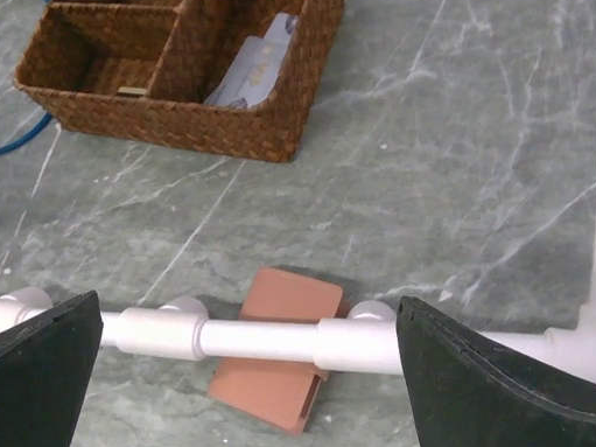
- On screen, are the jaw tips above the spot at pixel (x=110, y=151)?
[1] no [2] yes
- 1
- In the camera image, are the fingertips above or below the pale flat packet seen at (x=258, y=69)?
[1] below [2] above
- 1
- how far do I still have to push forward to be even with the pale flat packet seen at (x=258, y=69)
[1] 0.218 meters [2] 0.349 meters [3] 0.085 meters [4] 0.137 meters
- 2
